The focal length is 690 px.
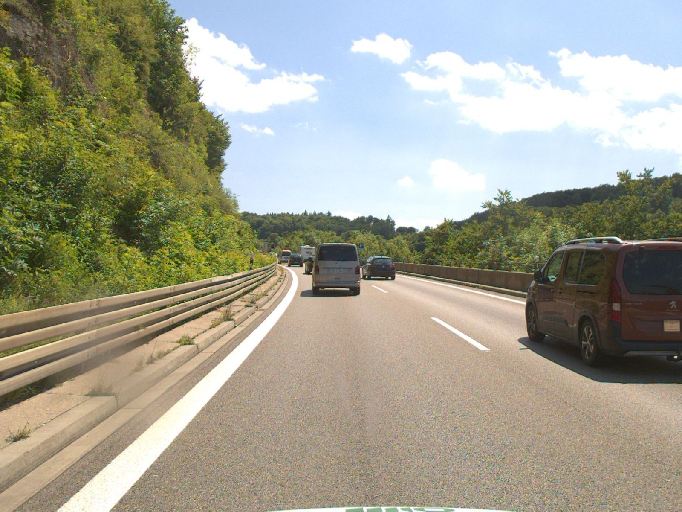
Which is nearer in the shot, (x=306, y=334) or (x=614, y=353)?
(x=614, y=353)

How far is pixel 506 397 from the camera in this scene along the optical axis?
744cm

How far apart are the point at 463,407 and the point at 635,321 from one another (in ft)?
9.84

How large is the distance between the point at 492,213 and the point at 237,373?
55.9m

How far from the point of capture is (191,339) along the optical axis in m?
10.9

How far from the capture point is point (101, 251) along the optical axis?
13319 millimetres

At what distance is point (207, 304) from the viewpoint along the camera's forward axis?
50.8ft

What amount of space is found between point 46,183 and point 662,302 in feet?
33.2

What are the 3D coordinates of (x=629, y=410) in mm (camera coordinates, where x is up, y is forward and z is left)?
(-1491, 6906, -2932)

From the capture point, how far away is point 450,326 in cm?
1511

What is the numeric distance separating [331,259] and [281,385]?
17.6m

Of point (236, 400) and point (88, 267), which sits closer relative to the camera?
point (236, 400)

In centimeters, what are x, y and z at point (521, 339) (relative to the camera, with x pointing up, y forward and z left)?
(-150, 1289, -342)

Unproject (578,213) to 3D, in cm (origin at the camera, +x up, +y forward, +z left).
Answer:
(273, 4658, -1622)

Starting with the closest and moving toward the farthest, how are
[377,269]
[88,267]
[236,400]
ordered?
[236,400], [88,267], [377,269]

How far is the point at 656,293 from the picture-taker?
8.01m

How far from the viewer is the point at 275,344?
12062mm

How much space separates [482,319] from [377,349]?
6243mm

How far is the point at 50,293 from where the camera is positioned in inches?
394

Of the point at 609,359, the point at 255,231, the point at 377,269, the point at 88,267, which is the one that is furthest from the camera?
the point at 255,231

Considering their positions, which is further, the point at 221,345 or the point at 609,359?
the point at 221,345

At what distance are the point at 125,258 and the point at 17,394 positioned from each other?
871cm

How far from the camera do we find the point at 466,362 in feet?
32.6
